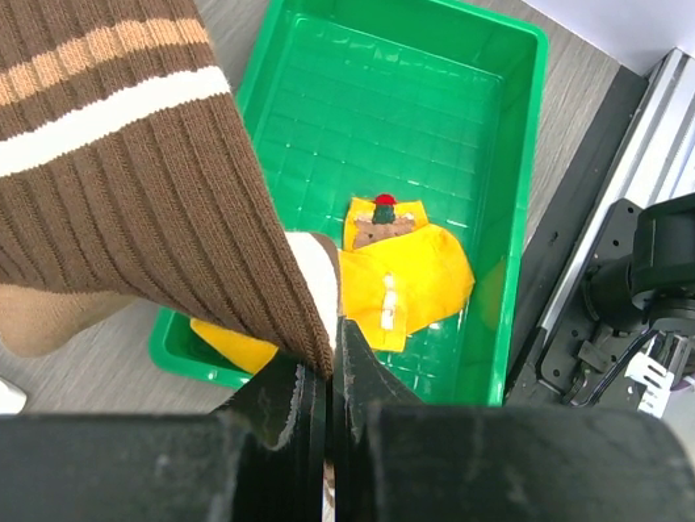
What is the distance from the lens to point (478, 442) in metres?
0.03

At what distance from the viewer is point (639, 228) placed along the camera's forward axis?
37.1 centimetres

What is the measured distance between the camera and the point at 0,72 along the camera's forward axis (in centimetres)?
10.1

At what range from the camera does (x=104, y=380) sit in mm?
381

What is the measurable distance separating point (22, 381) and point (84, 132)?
34.6 cm

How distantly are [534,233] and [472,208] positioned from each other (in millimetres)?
67

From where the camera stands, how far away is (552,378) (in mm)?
433

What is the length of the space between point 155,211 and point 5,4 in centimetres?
4.9

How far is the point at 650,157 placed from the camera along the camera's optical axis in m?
0.53

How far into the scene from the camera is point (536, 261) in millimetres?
483

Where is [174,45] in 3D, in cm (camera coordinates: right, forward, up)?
(-3.3, 9.7, 4.1)

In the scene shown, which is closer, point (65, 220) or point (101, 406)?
point (65, 220)

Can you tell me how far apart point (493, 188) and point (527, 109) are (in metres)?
0.07

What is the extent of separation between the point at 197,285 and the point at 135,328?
32.2 centimetres

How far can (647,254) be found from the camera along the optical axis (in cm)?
35.6

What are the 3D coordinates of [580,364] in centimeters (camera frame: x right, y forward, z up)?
(19.8, 43.9, -8.8)

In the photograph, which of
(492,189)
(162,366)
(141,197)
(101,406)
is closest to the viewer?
(141,197)

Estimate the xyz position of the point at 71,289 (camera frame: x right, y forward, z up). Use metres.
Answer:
(-0.066, 0.121, -0.007)

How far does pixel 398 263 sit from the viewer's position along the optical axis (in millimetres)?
415

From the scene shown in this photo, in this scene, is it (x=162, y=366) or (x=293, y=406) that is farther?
(x=162, y=366)

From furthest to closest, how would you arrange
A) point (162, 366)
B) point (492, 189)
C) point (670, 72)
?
point (670, 72), point (492, 189), point (162, 366)

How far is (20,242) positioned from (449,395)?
1.185 ft

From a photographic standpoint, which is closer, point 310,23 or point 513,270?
point 513,270
